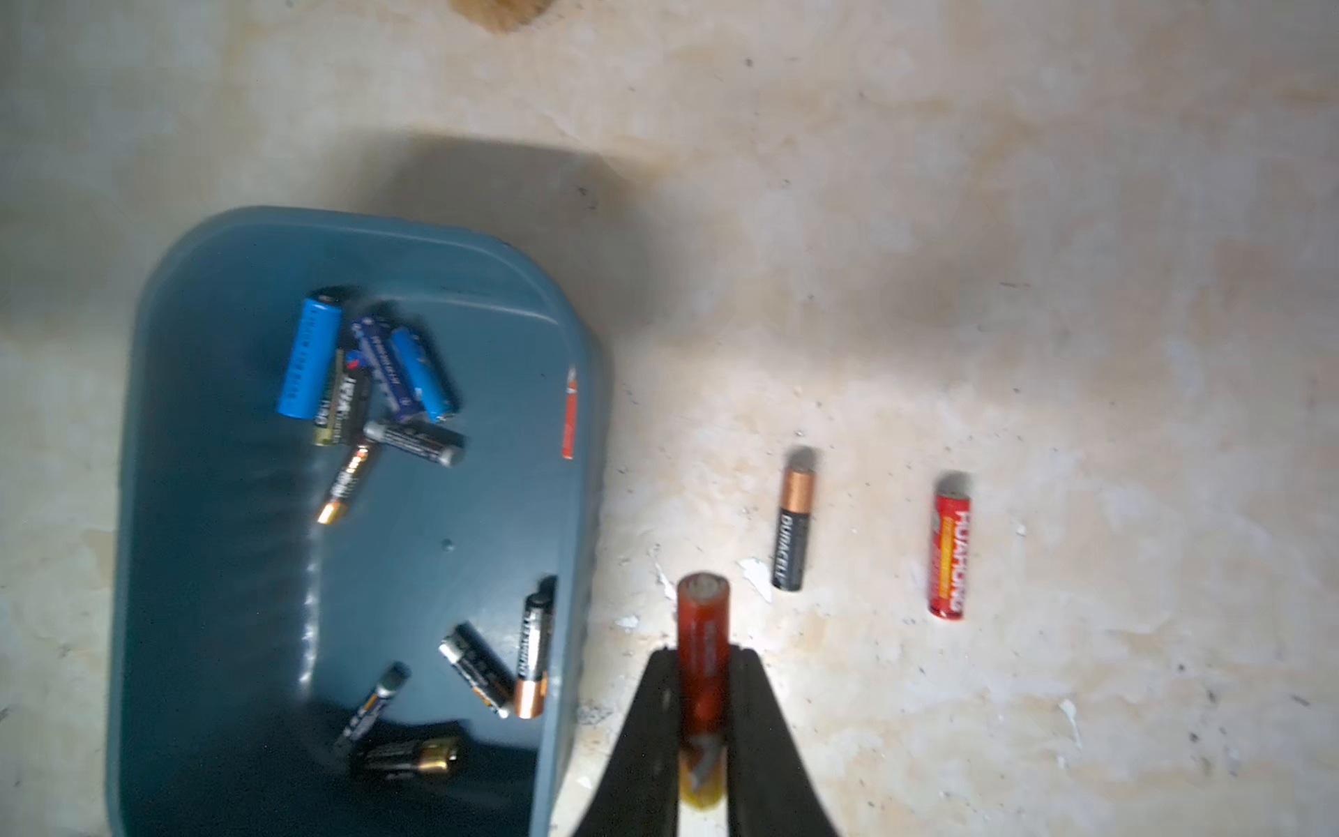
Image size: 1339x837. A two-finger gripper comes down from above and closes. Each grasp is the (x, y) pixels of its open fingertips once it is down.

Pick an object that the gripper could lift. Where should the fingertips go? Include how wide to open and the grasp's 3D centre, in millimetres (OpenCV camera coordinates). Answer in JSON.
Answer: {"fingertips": [[749, 518], [831, 531]], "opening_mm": 35, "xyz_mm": [48, 46, 205]}

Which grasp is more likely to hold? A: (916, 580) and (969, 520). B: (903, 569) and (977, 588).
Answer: B

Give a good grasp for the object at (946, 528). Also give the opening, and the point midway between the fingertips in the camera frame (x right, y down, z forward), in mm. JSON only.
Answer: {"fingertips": [[902, 546], [982, 554]], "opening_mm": 33, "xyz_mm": [111, 55, 200]}

